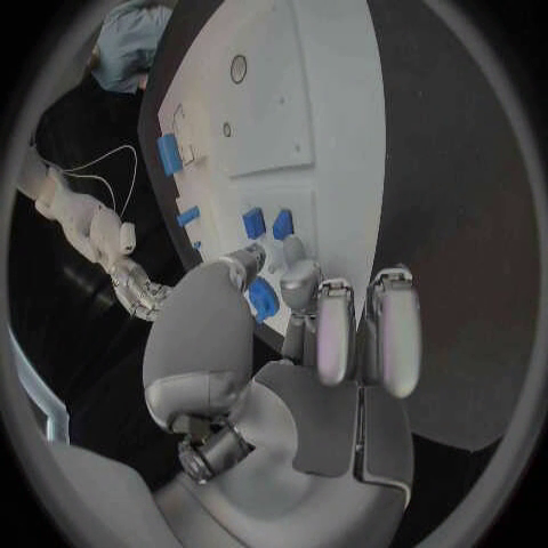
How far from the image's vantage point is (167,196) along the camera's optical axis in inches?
14.69

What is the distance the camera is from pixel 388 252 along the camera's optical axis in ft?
0.327

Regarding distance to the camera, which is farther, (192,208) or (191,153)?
(192,208)

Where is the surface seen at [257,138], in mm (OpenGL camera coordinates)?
(-17, 95, -116)

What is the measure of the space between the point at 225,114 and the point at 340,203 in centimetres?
13.5

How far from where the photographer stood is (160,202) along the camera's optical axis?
45.0 cm

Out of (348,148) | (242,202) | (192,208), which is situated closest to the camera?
(348,148)

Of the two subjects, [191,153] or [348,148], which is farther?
[191,153]

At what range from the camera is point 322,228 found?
0.428 ft

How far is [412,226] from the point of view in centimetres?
8.0

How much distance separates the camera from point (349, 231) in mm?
115

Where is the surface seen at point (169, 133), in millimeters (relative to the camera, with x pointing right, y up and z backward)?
(-202, 213, -202)

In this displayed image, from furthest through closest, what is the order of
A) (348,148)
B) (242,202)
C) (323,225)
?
(242,202) → (323,225) → (348,148)

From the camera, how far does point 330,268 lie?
0.145 m

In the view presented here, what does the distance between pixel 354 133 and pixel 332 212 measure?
2.09 inches

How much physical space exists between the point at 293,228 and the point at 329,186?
0.152ft

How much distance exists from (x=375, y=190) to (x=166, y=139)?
308 mm

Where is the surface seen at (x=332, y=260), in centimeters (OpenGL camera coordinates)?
(5.3, 0.9, -13.9)

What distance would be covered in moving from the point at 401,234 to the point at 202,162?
0.246 metres

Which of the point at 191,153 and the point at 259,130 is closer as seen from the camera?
the point at 259,130

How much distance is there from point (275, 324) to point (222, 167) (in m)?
0.223

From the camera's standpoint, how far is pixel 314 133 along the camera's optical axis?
94 millimetres

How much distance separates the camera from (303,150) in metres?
0.100
